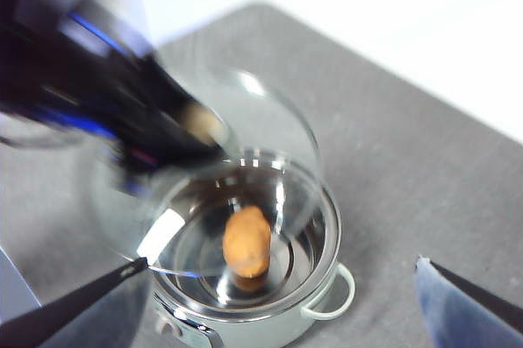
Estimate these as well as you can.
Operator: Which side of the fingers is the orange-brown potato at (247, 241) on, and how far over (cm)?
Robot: 4.5 cm left
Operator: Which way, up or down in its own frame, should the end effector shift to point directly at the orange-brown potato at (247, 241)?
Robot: down
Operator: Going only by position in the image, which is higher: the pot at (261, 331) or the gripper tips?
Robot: the gripper tips
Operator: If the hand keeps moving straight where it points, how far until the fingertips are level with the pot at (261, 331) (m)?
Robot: about 0.229 m
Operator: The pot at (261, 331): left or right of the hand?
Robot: left
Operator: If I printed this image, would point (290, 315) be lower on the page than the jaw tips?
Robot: yes
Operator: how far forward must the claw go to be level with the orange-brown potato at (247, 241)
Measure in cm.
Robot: about 31.9 cm
